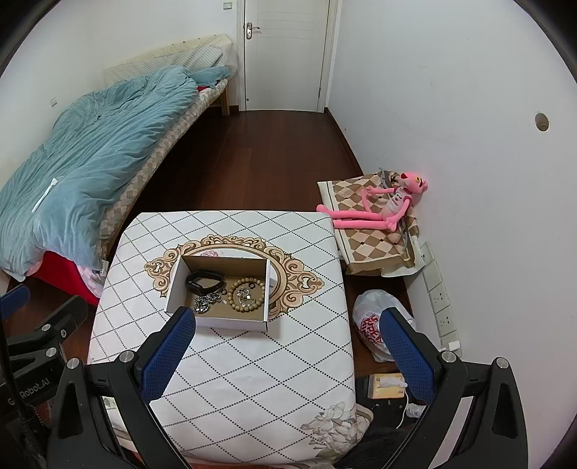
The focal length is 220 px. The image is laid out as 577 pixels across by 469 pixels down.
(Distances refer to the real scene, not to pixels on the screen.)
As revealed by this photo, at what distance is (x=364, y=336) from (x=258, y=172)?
117.8 cm

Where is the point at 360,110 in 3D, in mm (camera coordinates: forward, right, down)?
(1265, 510, -926)

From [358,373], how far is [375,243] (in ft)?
1.686

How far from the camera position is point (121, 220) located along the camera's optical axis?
0.623 metres

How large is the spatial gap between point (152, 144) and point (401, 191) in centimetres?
104.8

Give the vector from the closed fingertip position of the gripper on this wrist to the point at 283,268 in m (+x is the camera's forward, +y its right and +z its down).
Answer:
(0.354, -0.007, 0.014)

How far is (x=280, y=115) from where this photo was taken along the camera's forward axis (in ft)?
6.837

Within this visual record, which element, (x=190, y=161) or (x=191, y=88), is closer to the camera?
(x=191, y=88)

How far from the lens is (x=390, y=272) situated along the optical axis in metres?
0.783

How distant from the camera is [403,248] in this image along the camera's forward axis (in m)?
0.814

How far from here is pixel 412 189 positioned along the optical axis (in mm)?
730

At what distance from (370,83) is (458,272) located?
1.195 metres

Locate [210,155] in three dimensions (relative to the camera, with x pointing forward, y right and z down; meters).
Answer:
(1.536, -0.579, -0.686)

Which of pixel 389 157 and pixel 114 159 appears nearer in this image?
pixel 114 159

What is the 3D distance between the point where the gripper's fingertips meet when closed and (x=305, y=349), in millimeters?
298

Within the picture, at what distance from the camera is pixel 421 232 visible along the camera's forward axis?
0.766 meters

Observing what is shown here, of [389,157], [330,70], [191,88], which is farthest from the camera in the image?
[330,70]

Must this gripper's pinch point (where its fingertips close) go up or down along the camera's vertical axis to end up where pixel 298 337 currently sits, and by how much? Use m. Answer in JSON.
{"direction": "down", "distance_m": 0.138}

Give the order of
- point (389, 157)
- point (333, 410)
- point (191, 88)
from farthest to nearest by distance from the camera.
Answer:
1. point (191, 88)
2. point (389, 157)
3. point (333, 410)

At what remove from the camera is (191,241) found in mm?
513

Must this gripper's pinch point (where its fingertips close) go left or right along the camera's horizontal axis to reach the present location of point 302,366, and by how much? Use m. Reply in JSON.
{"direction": "right", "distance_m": 0.028}

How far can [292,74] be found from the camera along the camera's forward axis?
5.900ft

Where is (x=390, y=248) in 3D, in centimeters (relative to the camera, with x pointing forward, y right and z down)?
(80.6, 40.5, 1.3)

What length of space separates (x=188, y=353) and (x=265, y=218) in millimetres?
371

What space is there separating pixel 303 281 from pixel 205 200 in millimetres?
993

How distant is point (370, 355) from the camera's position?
2.502ft

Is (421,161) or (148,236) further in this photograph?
(421,161)
